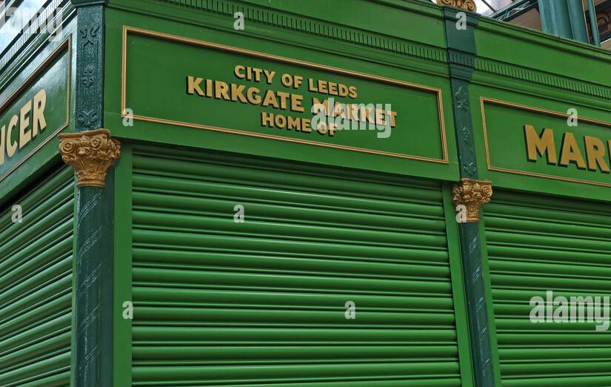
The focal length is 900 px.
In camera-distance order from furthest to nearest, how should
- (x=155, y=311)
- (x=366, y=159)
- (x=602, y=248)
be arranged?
1. (x=602, y=248)
2. (x=366, y=159)
3. (x=155, y=311)

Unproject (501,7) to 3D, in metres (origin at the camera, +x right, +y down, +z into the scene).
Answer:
(4.53, -4.30, 20.53)

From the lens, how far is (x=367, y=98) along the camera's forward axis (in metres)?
5.51

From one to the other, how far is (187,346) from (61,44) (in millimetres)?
1754

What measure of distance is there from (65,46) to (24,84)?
2.11 ft

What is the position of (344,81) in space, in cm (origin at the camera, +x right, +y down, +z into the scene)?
(23, -68, 544)

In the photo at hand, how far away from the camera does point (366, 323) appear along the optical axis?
5.15m

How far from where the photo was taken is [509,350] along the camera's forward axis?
5.69 meters

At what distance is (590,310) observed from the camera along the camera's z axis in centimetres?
609

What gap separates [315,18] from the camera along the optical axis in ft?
17.8

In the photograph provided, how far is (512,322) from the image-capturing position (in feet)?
18.9

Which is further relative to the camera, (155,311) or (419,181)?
(419,181)

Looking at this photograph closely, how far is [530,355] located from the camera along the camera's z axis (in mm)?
5764

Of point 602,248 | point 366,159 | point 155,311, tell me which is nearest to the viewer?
point 155,311

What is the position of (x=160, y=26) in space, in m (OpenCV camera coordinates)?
(-0.78, -0.90, 4.87)

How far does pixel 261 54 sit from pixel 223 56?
243mm

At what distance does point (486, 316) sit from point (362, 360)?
0.96 m

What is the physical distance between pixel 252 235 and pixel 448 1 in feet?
7.79

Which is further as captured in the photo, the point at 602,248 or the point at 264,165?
the point at 602,248

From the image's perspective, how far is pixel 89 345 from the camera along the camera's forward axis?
4.29 meters

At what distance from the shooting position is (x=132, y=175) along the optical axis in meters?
4.62

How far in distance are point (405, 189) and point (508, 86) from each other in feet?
4.00
